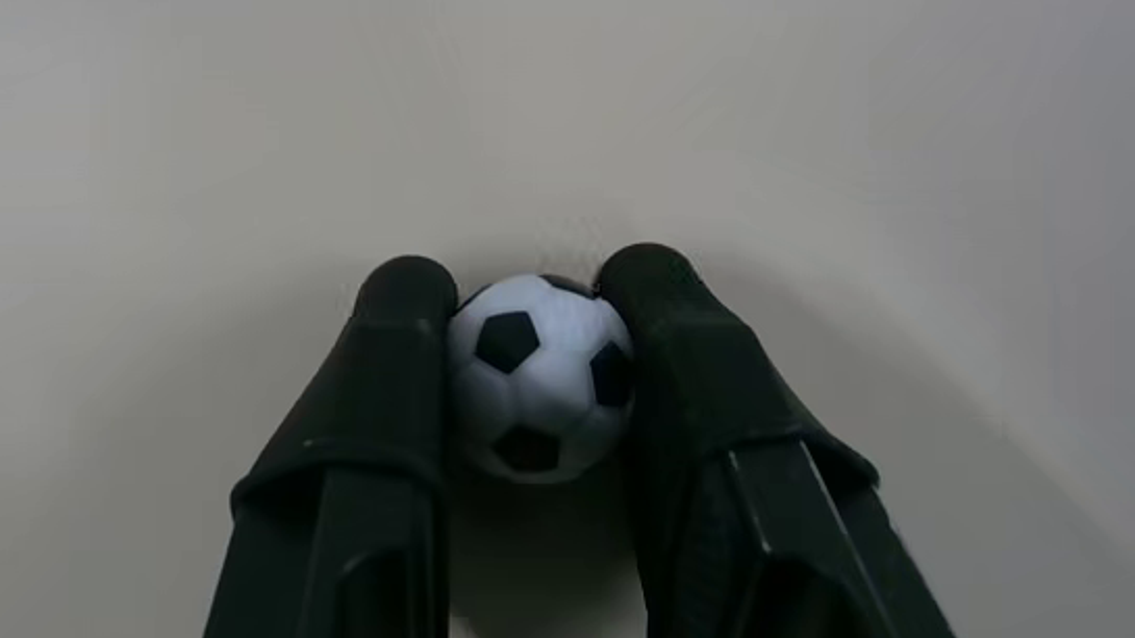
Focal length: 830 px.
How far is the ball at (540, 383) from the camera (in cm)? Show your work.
Actual size ≈ 2.0 cm
Edges: (540, 276), (540, 482)
Size in the image = 482 − 276 = 206 px
Depth = focal length × actual size / size in the image = 830 × 2.0 / 206 = 8.1 cm
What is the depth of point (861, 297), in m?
0.103
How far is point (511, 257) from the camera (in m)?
0.105
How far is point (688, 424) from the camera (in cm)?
6.4
